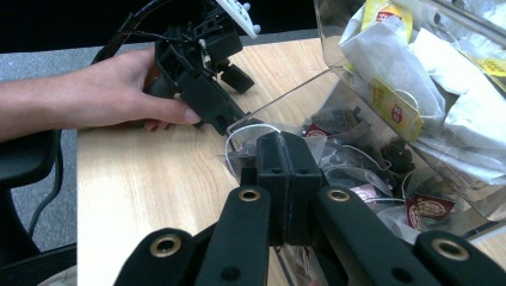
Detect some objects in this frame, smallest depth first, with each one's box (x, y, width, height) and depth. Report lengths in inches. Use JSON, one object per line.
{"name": "tea bag", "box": [444, 82, 62, 69], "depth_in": 3.8}
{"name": "tea bag", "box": [409, 29, 74, 66], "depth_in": 4.2}
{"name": "clear plastic container", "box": [228, 0, 278, 237], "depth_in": 4.4}
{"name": "tea bag", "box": [341, 17, 104, 112], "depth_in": 4.5}
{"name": "tea bag", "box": [339, 6, 26, 38], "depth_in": 5.2}
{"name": "tea bag", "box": [377, 206, 43, 38], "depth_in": 5.5}
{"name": "tea bag", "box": [325, 166, 68, 32], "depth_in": 6.6}
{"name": "black office chair", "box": [0, 131, 76, 155], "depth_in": 9.3}

